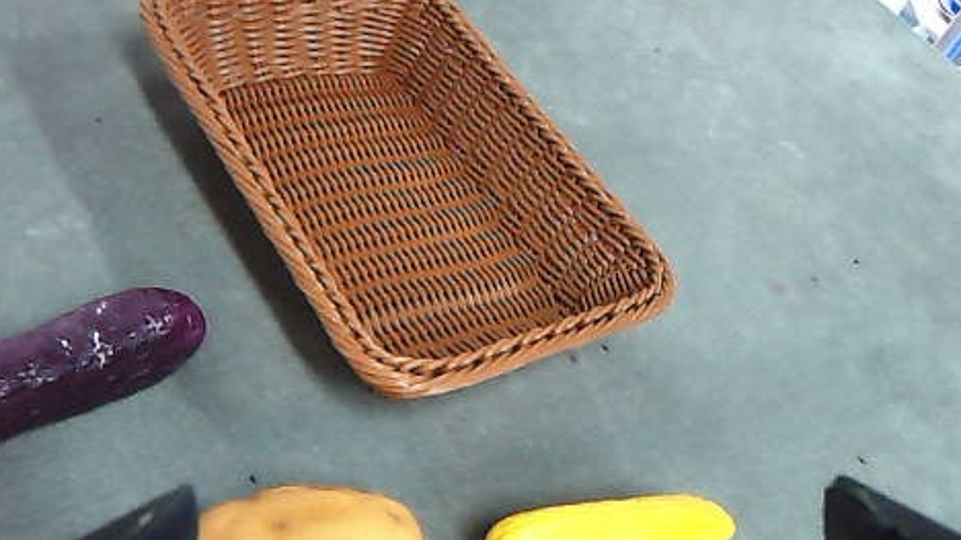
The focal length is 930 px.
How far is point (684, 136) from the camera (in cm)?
71.9
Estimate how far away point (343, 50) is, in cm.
61.0
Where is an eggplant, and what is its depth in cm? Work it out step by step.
Position in the image: (44, 374)
Opposite edges: (1, 341), (34, 425)
Span in the image = √((34 - 1)² + (425 - 341)²) = 90 px
Real span ≈ 3.6 cm
Distance from the camera = focal length × real span / span in the image = 930 × 3.6 / 90 = 37.2 cm
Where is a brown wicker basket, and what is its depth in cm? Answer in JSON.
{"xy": [454, 245], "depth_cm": 54.9}
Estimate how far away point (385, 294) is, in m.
0.505
